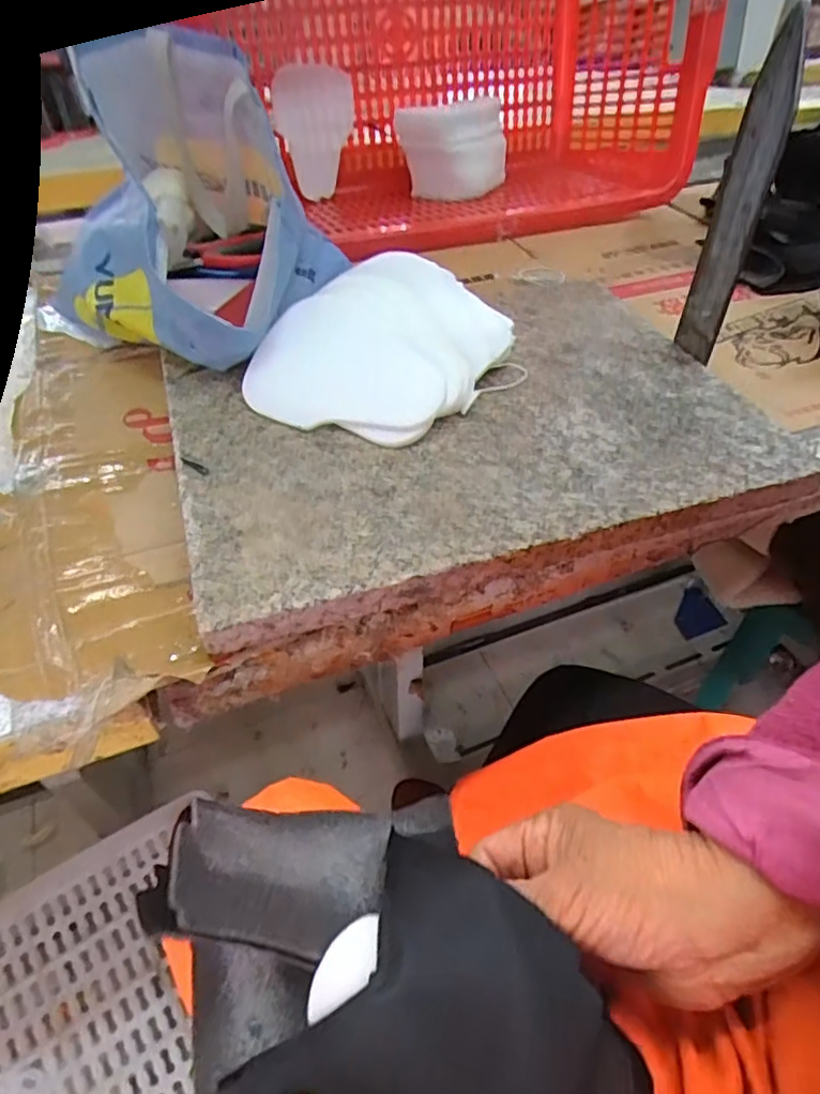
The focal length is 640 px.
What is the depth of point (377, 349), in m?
0.449
